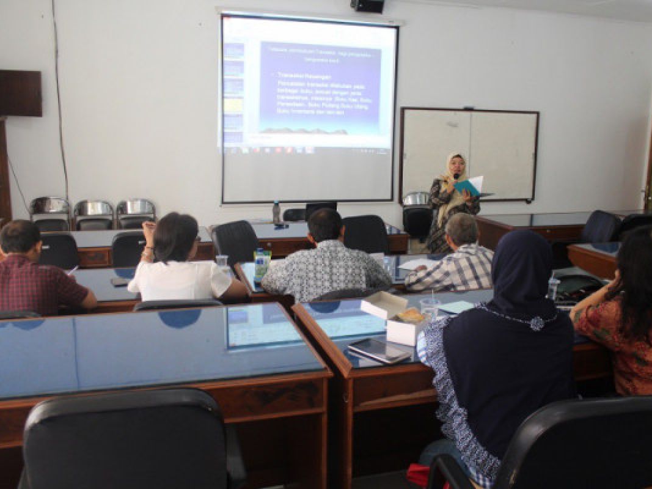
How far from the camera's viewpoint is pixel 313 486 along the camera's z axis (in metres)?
2.16

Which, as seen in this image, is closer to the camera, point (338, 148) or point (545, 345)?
point (545, 345)

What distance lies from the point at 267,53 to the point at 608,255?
4.25m

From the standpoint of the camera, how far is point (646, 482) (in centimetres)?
151

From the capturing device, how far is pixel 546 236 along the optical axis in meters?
5.66

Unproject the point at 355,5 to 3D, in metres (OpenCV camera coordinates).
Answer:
(0.33, -2.66, 6.70)

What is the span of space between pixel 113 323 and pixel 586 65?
24.9ft

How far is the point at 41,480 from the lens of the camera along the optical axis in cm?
135

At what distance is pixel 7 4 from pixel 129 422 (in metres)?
5.98

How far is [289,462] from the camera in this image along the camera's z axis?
2.48 m

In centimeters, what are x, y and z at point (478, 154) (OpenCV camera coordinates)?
(195, -115, 763)

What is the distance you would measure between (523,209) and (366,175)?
230 cm

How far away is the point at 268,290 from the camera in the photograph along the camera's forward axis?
322 cm

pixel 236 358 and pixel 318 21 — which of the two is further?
pixel 318 21

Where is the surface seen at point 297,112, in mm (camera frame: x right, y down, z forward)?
(-320, -1501, 6858)

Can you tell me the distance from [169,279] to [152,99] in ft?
13.4

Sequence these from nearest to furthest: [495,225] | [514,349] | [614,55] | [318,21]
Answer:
[514,349] → [495,225] → [318,21] → [614,55]

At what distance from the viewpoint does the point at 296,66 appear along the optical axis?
6.75 m

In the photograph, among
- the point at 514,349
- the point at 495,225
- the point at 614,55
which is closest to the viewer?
the point at 514,349

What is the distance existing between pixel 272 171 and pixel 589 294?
456 cm

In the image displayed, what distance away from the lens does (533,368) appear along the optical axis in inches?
67.6

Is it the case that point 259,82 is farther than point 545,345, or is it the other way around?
point 259,82

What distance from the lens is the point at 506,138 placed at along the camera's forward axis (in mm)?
7709
